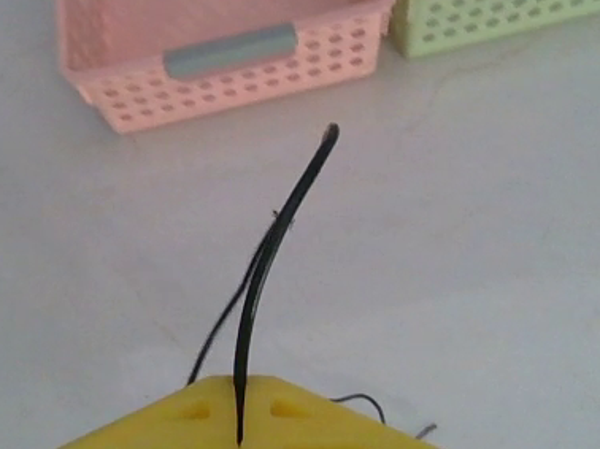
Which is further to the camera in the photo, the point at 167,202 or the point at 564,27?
the point at 564,27

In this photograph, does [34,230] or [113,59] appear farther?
[113,59]

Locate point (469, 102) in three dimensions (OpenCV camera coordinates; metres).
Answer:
(0.113, -0.083, 0.431)

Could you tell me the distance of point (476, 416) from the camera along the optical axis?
35.3cm

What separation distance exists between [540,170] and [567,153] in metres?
0.022

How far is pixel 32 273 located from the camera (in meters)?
0.398

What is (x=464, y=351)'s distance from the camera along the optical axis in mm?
367

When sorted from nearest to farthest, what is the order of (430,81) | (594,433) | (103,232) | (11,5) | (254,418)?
(254,418), (594,433), (103,232), (430,81), (11,5)

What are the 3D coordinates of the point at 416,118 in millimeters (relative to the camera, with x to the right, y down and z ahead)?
(78, -72, 428)

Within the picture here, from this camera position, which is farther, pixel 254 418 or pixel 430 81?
pixel 430 81

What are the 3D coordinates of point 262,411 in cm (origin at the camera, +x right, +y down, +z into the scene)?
(-0.5, 2.4, 8.1)

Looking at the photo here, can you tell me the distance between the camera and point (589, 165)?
0.408m

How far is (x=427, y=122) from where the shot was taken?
0.427m

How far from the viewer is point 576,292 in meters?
0.377

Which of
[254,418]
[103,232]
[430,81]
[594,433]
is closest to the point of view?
[254,418]

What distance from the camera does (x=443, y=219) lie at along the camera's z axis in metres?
0.399

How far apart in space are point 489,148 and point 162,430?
0.376 metres

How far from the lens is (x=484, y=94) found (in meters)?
0.433

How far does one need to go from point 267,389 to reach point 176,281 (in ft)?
1.029

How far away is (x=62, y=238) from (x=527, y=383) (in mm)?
296

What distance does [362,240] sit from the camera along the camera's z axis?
0.396 meters

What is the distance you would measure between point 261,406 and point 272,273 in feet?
1.014

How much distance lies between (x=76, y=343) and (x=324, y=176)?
18.9 centimetres
